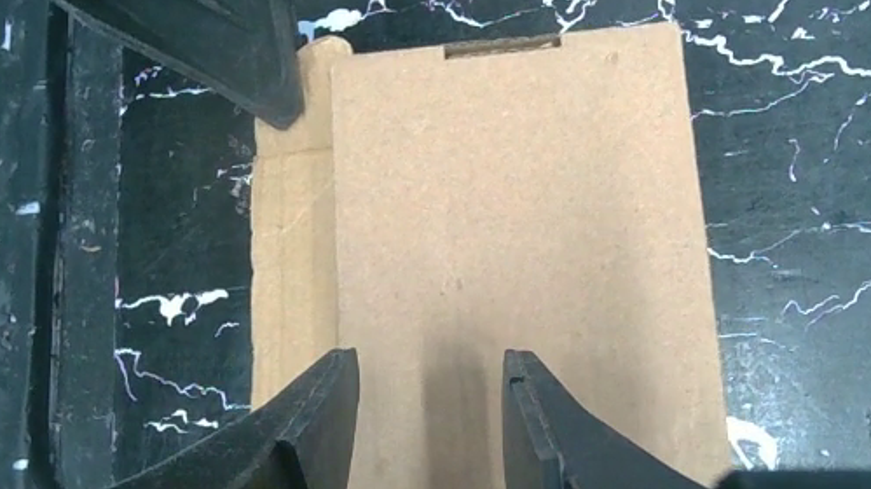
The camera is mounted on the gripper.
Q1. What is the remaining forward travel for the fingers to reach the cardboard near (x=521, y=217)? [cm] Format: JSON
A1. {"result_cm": 4.7}

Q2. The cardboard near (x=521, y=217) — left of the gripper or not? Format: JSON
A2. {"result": false}

